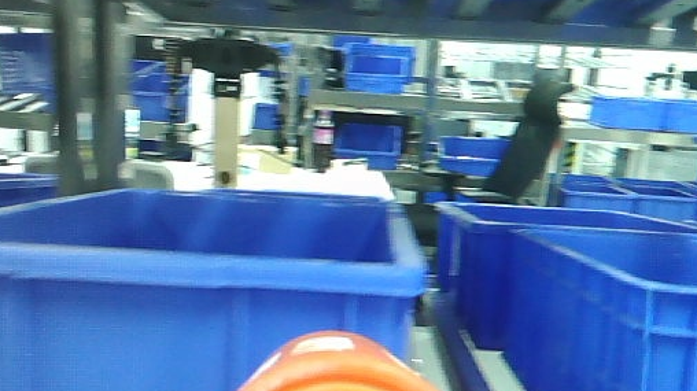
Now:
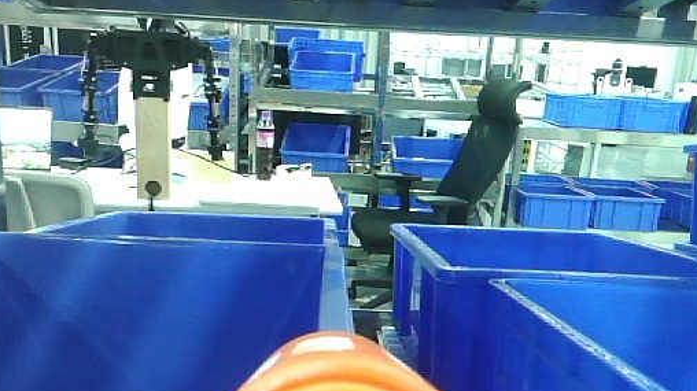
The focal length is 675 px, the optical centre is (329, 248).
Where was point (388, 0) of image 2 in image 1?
[440, 15]
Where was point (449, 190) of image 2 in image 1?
[493, 186]
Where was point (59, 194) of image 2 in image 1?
[150, 180]
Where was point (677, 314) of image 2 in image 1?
[659, 260]
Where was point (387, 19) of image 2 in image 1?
[438, 31]
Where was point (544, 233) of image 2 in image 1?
[571, 211]
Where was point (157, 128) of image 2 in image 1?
[229, 124]
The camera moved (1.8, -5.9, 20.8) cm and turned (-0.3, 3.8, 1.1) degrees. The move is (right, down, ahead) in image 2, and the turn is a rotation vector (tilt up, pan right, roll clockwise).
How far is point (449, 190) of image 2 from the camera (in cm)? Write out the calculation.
Same point in image 1: (493, 186)
Lens distortion: small
Without the rotation = (493, 186) rotated by (0.3, -3.8, -1.1) degrees = (445, 181)
Disparity in y = 181 − 190 = -9 px, too small to triangulate
Depth by eye ≈ 282.3 cm
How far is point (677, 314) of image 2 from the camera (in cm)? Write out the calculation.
Same point in image 1: (659, 260)
Lens distortion: small
Without the rotation = (659, 260) rotated by (0.3, -3.8, -1.1) degrees = (605, 250)
Disparity in x = 605 − 677 = -72 px
Pixels from centre = 605 − 329 = 276 px
Depth = (focal length × move right − pixels from centre × move ahead) / disparity = (675 × 1.8 − 276 × 20.8) / (-72) = (1215 − 5740.8) / (-72) = -4525.8 / (-72) = 62.9 cm
